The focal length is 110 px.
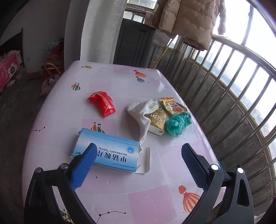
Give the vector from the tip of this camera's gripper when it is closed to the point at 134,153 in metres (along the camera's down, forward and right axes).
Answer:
(0.040, 0.078, -0.009)

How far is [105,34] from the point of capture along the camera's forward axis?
60.0cm

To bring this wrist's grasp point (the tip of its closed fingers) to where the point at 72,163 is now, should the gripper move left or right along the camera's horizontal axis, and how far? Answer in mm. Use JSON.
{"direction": "left", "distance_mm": 53}

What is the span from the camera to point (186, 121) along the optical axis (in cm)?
31.8

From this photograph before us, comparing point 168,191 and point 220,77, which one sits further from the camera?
point 220,77

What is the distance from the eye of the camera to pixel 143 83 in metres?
0.480

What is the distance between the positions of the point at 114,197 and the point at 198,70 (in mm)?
1309

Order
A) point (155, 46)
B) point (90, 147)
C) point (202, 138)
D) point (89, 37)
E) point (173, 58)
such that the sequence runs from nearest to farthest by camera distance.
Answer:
point (90, 147)
point (202, 138)
point (89, 37)
point (155, 46)
point (173, 58)

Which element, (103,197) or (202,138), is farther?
(202,138)

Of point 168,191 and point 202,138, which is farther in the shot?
point 202,138

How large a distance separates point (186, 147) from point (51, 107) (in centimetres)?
35.9

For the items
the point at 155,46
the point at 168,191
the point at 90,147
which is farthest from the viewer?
the point at 155,46

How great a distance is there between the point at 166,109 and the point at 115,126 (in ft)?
0.651

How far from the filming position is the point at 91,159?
0.303 ft

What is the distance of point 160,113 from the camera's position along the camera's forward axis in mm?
320

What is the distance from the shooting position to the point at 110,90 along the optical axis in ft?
1.244

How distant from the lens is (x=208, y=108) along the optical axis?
916 mm

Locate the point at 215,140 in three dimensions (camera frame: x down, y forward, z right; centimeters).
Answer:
(22.9, 80.6, 74.0)

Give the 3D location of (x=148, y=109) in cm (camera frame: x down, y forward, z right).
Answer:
(-1.9, 29.1, 2.8)

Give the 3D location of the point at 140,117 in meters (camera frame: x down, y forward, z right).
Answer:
(0.002, 0.255, 0.004)

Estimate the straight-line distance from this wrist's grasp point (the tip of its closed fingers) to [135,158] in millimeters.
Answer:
87

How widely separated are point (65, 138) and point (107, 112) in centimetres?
13.9

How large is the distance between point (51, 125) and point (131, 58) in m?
0.913

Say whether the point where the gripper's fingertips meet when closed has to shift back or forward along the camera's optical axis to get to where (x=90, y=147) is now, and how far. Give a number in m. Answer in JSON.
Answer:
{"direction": "back", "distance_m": 0.035}

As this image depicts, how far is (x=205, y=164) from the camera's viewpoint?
6.8 centimetres

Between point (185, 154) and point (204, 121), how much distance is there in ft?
3.561

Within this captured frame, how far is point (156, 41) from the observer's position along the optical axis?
110.6 cm
